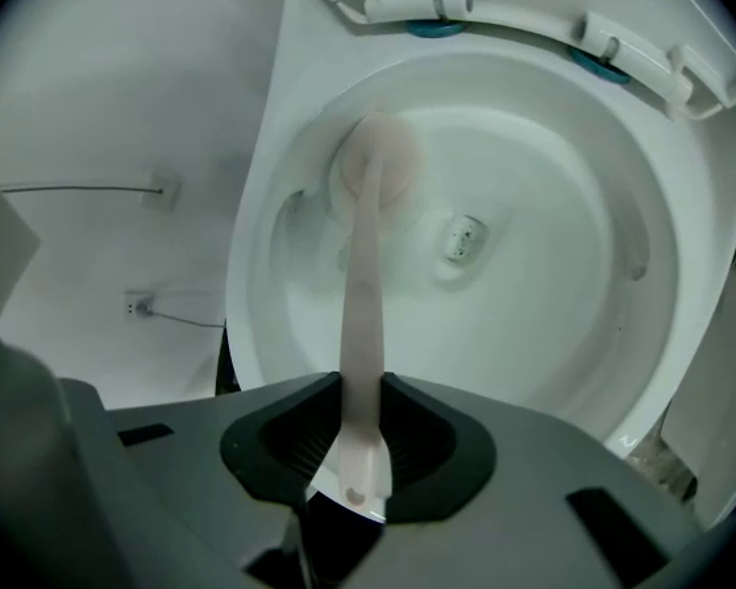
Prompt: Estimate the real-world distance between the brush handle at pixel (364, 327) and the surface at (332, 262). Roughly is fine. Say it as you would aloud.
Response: Thirteen centimetres.

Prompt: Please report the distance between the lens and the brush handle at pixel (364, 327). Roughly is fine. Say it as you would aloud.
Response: Eleven centimetres.

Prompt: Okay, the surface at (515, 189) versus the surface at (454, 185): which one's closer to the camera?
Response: The surface at (515, 189).

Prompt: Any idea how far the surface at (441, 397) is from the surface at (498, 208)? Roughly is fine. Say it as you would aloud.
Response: Twenty-five centimetres.

